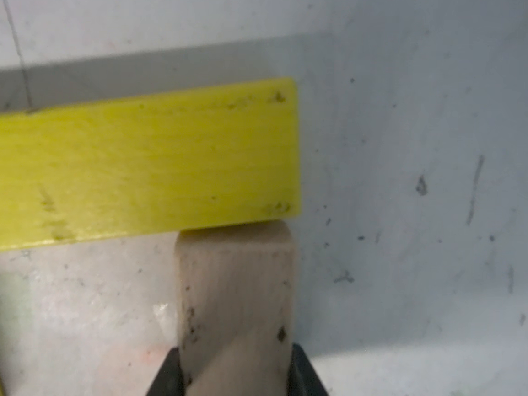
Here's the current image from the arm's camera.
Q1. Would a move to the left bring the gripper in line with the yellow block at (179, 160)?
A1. yes

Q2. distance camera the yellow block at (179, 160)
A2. 7.0 centimeters

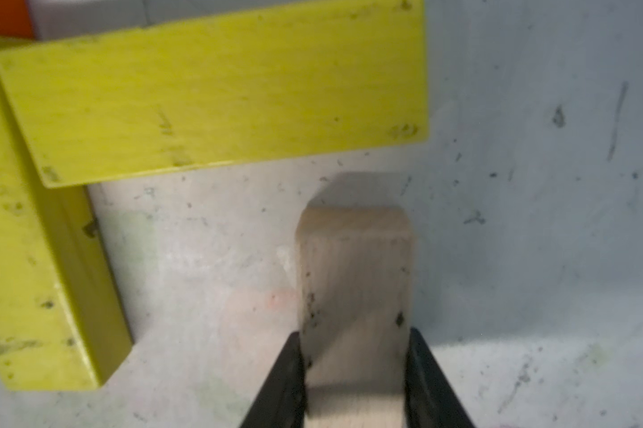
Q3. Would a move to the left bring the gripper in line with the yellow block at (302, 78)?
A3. yes

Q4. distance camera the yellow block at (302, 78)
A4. 6.5 centimeters

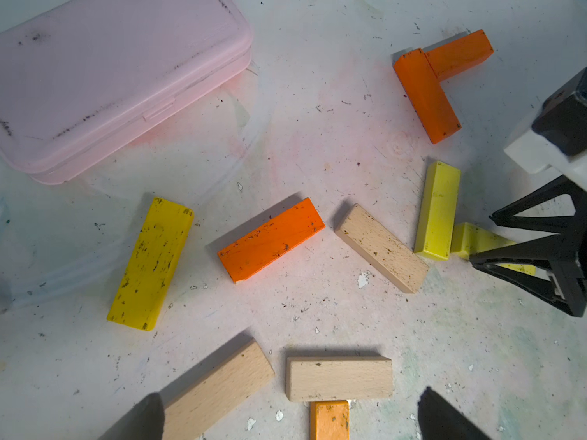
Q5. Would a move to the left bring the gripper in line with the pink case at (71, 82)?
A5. yes

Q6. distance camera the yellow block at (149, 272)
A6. 18.9 centimeters

